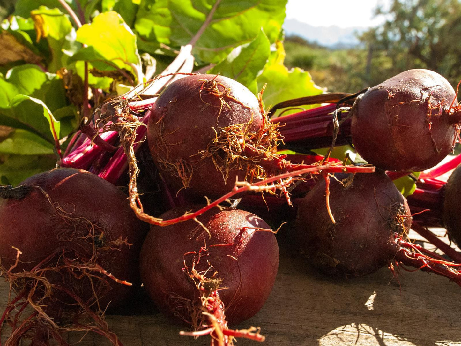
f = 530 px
Estimate the real-world distance between the point at (103, 292) and the point at (212, 99). (Unit: cm)
Answer:
12.4 centimetres
Is the beet near (227, 260) or is the point at (317, 212) the farther one from the camera?
Answer:
the point at (317, 212)
Tell me how far into the scene the point at (212, 99) sits, measured from the camera. (Unit: cm)
Answer:
29.5 centimetres
